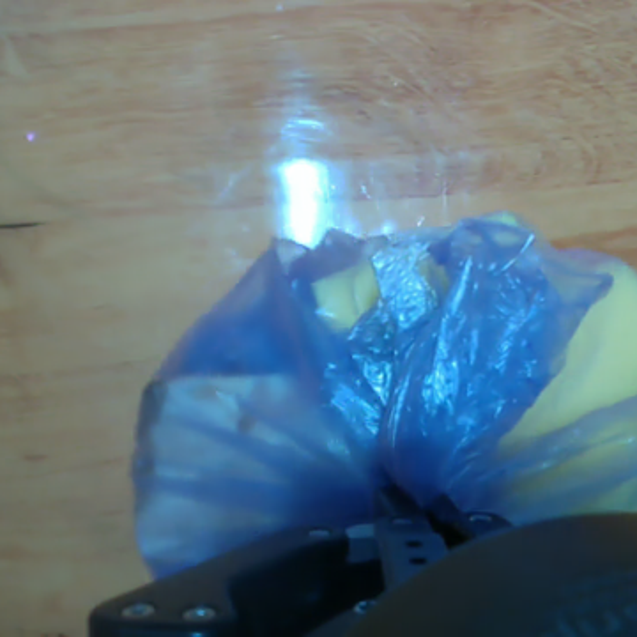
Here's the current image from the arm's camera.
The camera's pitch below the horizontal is 89 deg.
